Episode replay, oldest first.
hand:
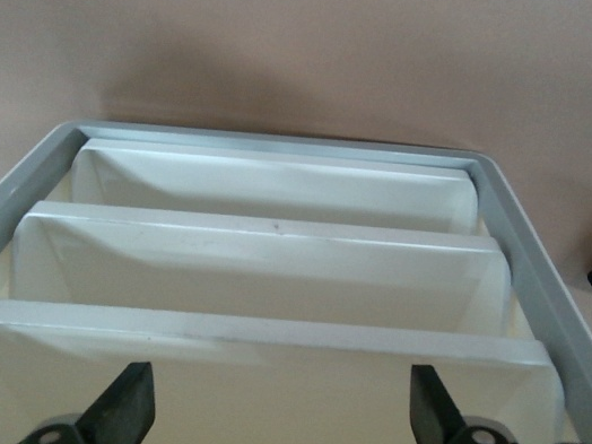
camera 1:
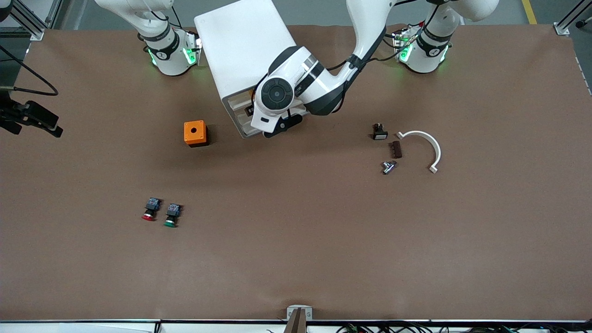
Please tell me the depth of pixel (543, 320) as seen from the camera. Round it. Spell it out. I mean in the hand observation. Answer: eight inches
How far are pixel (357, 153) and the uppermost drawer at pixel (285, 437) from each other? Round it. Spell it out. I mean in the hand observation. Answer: seven inches
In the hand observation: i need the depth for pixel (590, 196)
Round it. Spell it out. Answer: twelve inches
